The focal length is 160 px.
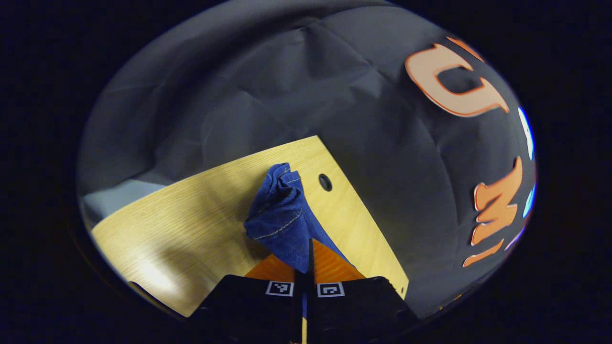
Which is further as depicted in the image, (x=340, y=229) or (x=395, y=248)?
(x=395, y=248)

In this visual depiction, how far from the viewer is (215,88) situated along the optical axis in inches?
15.52

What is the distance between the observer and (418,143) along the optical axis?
357mm

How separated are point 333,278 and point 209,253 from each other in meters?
0.160

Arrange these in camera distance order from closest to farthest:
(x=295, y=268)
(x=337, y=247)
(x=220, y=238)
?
(x=295, y=268) → (x=220, y=238) → (x=337, y=247)

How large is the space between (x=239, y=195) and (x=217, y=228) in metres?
0.072

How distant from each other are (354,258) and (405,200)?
28.8cm

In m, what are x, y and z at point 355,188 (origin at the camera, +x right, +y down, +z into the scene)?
(0.195, 0.057, 0.572)

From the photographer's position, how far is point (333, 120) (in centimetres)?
50.8

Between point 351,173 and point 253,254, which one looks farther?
point 351,173

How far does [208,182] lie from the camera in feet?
0.644

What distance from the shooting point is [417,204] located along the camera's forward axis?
42.3cm

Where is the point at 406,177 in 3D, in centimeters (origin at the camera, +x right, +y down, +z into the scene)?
(32.8, 0.5, 42.0)

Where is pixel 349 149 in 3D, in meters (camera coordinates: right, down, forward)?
(0.157, -0.104, 0.521)

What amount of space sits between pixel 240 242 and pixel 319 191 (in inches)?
10.27

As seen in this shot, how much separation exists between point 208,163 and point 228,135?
0.239 meters

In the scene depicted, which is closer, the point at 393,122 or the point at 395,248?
the point at 393,122

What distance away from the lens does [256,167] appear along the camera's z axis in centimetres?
28.7

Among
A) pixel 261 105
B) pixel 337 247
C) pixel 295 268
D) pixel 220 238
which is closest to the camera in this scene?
pixel 295 268

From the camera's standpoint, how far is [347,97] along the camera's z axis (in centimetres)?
44.0

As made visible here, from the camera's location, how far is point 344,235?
381mm

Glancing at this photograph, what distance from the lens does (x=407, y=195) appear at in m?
0.440

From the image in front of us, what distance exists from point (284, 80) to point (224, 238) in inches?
21.39
